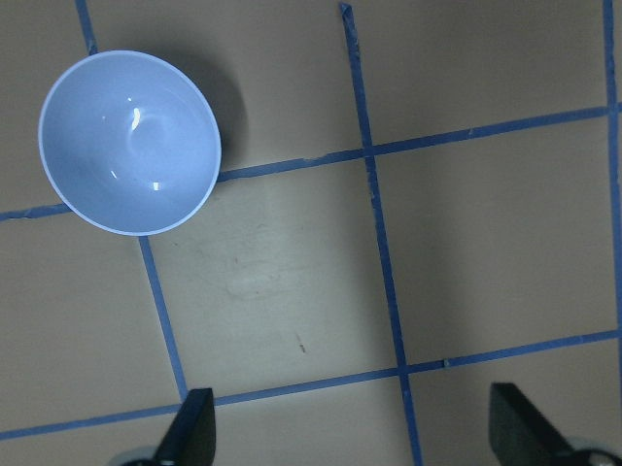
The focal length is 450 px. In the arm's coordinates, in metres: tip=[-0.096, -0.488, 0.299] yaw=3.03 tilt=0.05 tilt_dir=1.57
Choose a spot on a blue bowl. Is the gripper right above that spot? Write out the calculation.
Blue bowl: at (130, 138)
Going straight down, the gripper lands at: (326, 243)
Error right in the picture ≈ -0.183 m
Error up in the picture ≈ 0.108 m
Picture right, in the arm's axes = (cos(yaw), sin(yaw)) = (cos(3.03), sin(3.03)) = (-0.994, 0.111)
Picture up, in the arm's axes = (-sin(yaw), cos(yaw)) = (-0.111, -0.994)
Move = error right × picture right + error up × picture up = -0.183 × (-0.994, 0.111) + 0.108 × (-0.111, -0.994) = (0.170, -0.128) m
Target = tip + move = (-0.096, -0.488) + (0.170, -0.128) = (0.074, -0.616) m
Distance to move = √(0.170² + (-0.128)²) = 0.213 m
Lined up (within 0.02 m)? 0.213 ≥ 0.02, so no
